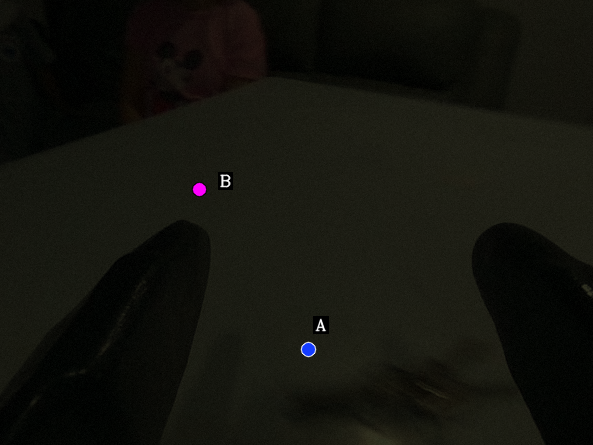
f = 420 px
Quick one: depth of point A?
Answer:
Point A has a depth from the camera of 0.206 m.
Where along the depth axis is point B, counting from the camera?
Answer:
The distance from the camera to point B is 0.348 m.
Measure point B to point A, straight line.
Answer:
The distance from point B to point A is 0.188 m.
